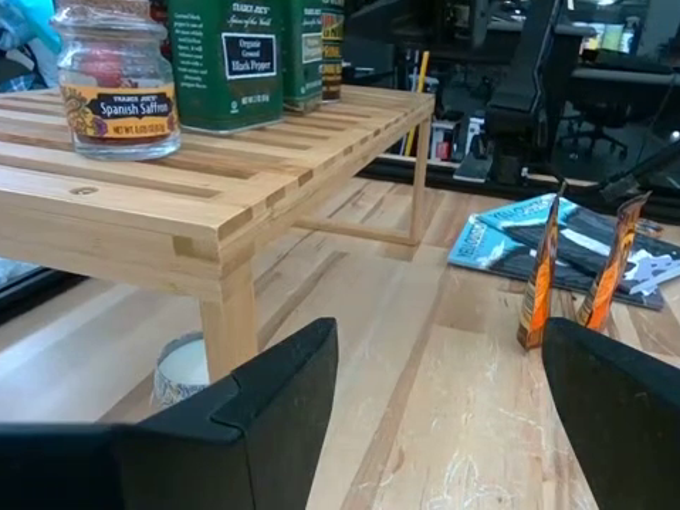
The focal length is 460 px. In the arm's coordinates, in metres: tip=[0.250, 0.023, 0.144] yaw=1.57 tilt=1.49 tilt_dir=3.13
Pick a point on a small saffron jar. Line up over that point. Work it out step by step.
Small saffron jar: pixel (119, 87)
Where the gripper would land: below the image
Error right in the image ≈ -0.117 m
Error up in the image ≈ 0.095 m
Image right, in the arm's axes = (cos(yaw), sin(yaw)) = (cos(1.57), sin(1.57)) = (0.001, 1.000)
Image up, in the arm's axes = (-sin(yaw), cos(yaw)) = (-1.000, 0.001)
Move = error right · image right + error up · image up = -0.117 · (0.001, 1.000) + 0.095 · (-1.000, 0.001) = (-0.095, -0.117) m
Goal = tip + move = (0.250, 0.023) + (-0.095, -0.117) = (0.155, -0.094) m
Distance to move = √((-0.095)² + (-0.117)²) = 0.151 m
Lined up before the move (within 0.02 m)? 0.151 ≥ 0.02, so no
